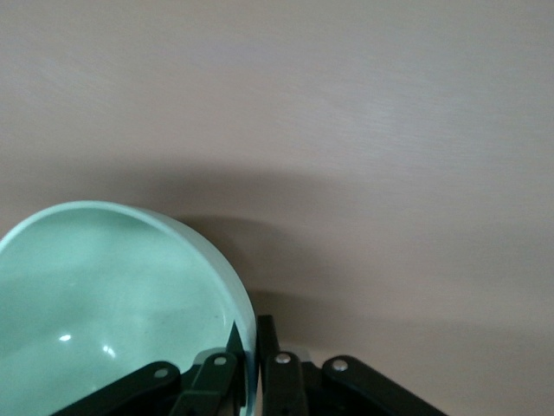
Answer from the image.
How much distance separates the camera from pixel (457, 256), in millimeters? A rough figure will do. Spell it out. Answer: One hundred seventy-seven millimetres
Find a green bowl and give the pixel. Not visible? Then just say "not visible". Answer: (112, 295)
